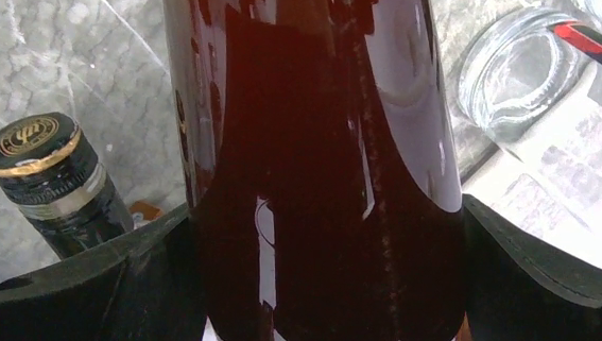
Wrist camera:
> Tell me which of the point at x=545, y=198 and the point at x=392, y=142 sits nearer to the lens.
The point at x=392, y=142.
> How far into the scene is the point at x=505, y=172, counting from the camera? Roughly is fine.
Roughly 36 centimeters.
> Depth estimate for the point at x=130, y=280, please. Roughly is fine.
Roughly 10 centimeters.
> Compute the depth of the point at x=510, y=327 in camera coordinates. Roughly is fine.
Roughly 9 centimeters.
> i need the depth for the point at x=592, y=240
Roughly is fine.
Roughly 47 centimeters.
